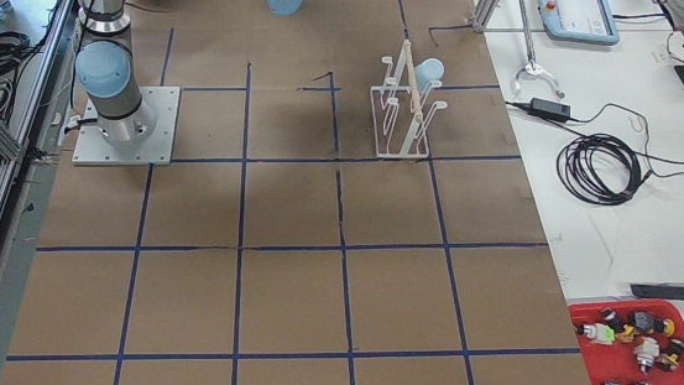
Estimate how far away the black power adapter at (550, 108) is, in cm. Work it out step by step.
Actual span ≈ 11.5 cm
Endpoints: (530, 103), (570, 112)
Span in the image = √((570 - 530)² + (112 - 103)²) = 41 px
Focal length ≈ 460 px
Depth = focal length · actual span / span in the image = 460 · 11.5 / 41 = 129.0 cm
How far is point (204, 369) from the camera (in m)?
0.93
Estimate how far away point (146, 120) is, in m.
1.18
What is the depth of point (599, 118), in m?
1.33
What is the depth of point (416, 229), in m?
1.08
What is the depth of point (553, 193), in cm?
121.1
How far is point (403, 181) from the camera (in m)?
1.15
